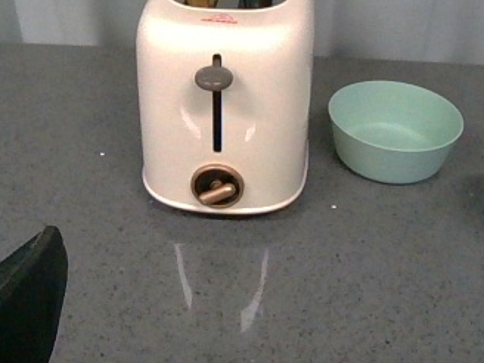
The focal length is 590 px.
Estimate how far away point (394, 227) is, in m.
0.47
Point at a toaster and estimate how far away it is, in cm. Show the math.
Pixel: (225, 68)
Edges: (137, 79), (310, 79)
Size in pixels = 310 - 137 = 173 px
Real size ~ 12.3 cm
Distance from the camera = focal length * real size / size in pixels = 590 * 12.3 / 173 = 41.9 cm
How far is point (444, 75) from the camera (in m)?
0.71
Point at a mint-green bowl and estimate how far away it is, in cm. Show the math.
Pixel: (396, 130)
Edges: (334, 132), (461, 132)
Size in pixels = 461 - 334 = 127 px
Real size ~ 11.4 cm
Distance from the camera = focal length * real size / size in pixels = 590 * 11.4 / 127 = 53.0 cm
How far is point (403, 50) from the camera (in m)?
0.73
